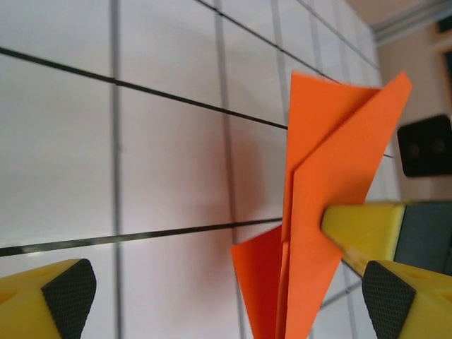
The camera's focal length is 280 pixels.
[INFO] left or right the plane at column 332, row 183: right
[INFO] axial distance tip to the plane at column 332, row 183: 7 cm
